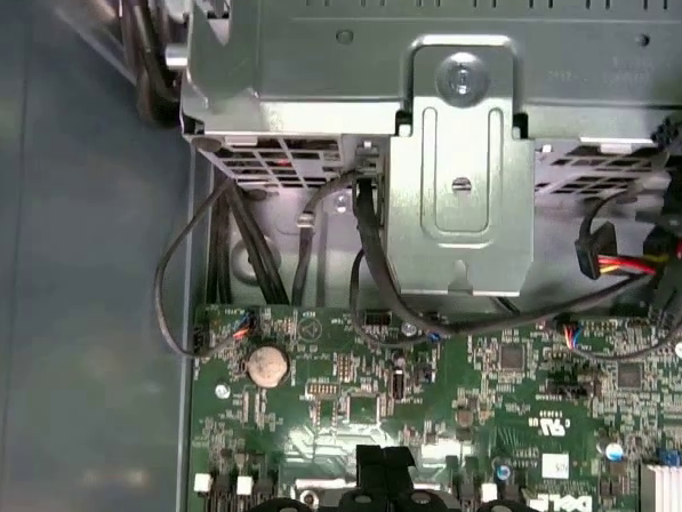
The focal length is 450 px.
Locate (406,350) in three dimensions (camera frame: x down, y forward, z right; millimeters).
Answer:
(48, 226, 33)

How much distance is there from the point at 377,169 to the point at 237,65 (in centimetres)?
6.6

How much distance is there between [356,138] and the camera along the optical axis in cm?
16.0

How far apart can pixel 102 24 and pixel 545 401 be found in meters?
0.24

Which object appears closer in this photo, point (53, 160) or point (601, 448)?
point (53, 160)

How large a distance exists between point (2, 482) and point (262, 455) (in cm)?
13.3

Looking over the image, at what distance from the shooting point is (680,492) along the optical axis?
0.685 feet

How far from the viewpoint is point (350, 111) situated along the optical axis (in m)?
0.16

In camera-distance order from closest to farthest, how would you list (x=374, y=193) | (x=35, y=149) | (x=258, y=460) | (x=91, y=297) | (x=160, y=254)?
(x=35, y=149) → (x=91, y=297) → (x=374, y=193) → (x=160, y=254) → (x=258, y=460)

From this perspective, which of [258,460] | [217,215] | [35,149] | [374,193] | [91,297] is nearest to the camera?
[35,149]

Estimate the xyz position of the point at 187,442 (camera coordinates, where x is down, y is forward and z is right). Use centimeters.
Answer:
(9.6, 22.9, -7.9)

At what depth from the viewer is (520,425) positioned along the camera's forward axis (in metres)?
0.22

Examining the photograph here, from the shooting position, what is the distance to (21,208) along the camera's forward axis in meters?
0.11

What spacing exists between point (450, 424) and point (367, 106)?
0.16m

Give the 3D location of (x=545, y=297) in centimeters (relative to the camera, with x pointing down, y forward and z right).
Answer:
(2.2, 23.9, 10.9)

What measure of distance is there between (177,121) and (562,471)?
24.5cm

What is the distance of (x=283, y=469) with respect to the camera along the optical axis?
226 millimetres

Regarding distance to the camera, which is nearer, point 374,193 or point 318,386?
point 374,193

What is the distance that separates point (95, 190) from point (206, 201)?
7.2 cm

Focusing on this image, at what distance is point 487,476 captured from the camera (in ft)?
0.72

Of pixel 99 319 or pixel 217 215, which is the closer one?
pixel 99 319

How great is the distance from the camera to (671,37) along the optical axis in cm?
15.1

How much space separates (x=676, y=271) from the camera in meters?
0.14
